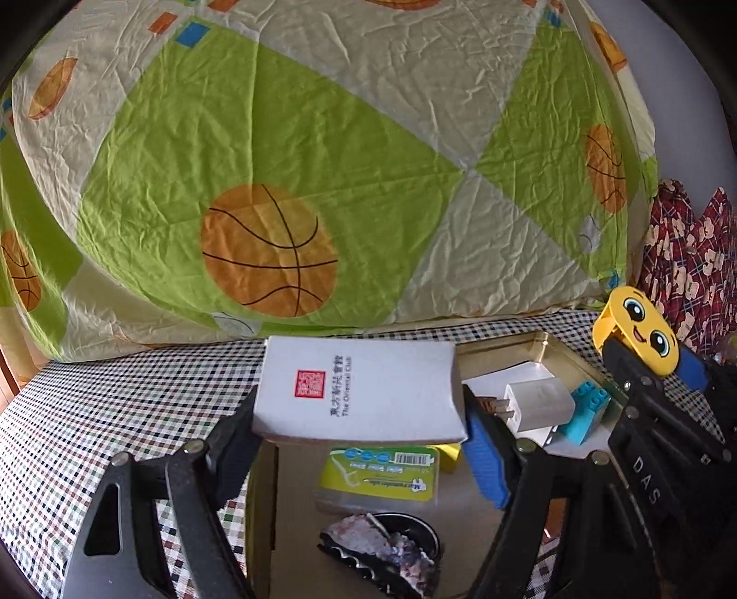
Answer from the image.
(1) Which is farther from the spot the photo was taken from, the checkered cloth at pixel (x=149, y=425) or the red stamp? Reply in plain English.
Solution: The checkered cloth is deeper.
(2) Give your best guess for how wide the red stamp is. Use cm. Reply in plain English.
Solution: Just about 1.1 centimeters.
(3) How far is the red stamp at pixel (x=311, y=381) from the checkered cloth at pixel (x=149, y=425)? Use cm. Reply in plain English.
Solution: It's about 26.1 centimeters.
